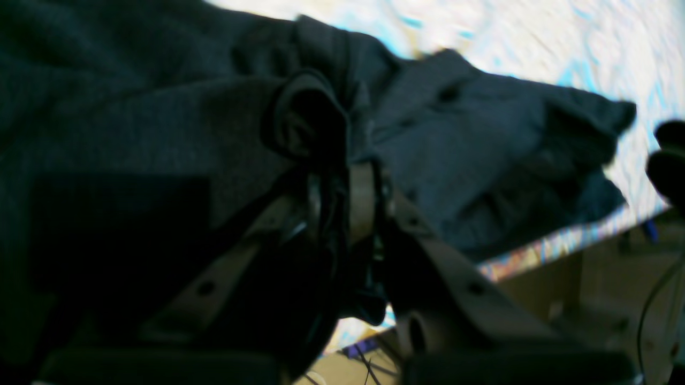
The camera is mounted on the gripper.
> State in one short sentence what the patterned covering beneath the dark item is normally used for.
It is normally used to cover and protect a surface.
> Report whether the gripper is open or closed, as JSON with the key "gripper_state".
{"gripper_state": "closed"}
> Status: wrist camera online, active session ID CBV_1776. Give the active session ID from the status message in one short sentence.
The active session ID is CBV_1776.
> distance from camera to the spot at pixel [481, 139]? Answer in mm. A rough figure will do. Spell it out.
two hundred four millimetres
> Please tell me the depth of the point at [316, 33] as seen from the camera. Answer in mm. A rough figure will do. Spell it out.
one hundred forty-six millimetres
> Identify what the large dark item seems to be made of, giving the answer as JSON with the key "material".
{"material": "fabric"}
